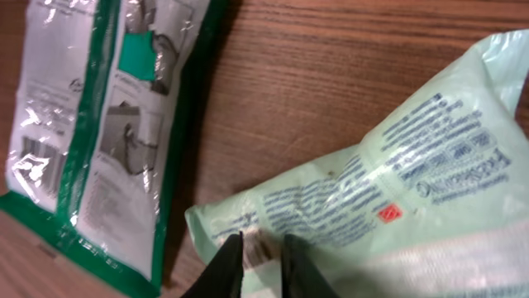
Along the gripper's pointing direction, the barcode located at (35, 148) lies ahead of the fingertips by 80 mm.
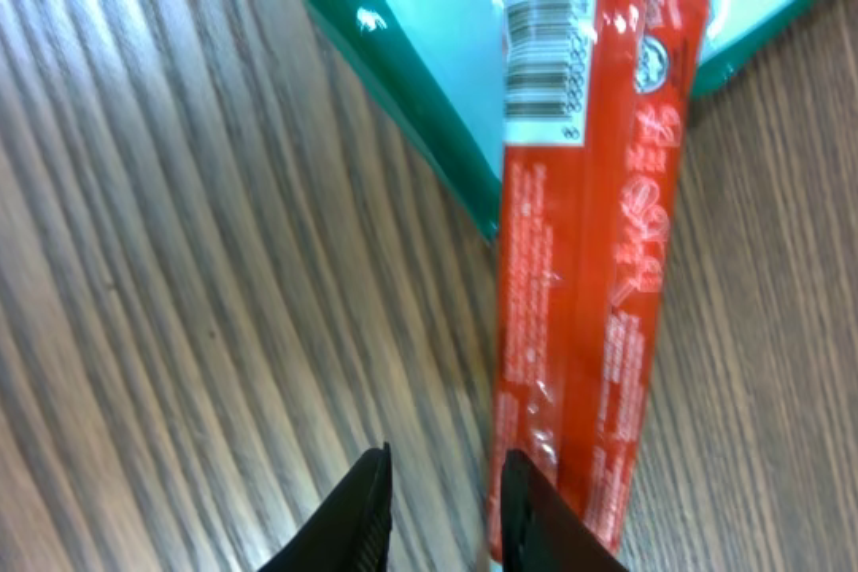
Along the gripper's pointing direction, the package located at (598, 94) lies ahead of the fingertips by 8 mm.
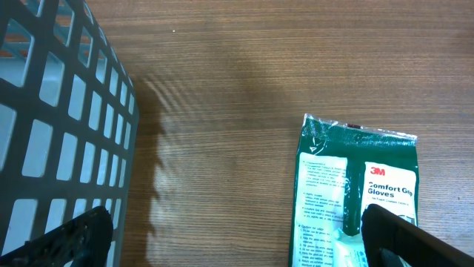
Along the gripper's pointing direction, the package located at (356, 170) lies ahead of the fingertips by 146 mm.
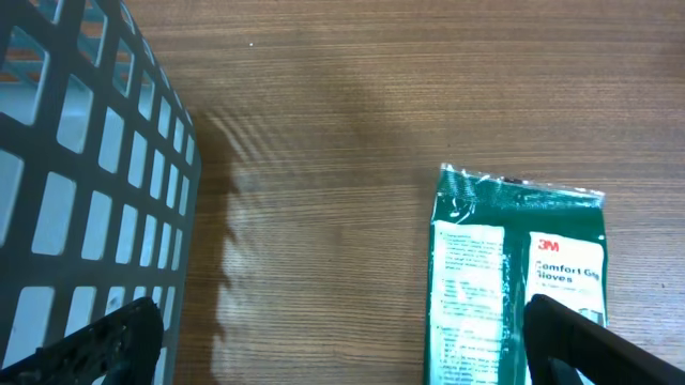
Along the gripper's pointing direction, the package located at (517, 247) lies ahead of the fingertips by 145 mm.
